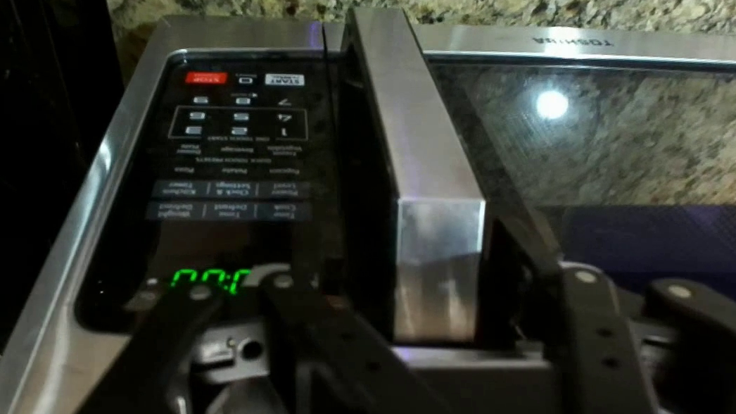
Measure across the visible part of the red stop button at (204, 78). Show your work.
Real size ~ 2.0 cm
Opposite edges: (186, 78), (227, 78)
Size in pixels = 227 - 186 = 41 px
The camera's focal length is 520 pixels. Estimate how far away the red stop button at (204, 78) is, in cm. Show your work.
Distance = focal length * real size / size in pixels = 520 * 2.0 / 41 = 25.4 cm
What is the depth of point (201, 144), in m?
0.214
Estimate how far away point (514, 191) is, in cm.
20.4
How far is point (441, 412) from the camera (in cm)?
7.4
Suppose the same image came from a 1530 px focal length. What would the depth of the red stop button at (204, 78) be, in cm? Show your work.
Distance = focal length * real size / size in pixels = 1530 * 2.0 / 41 = 74.6 cm
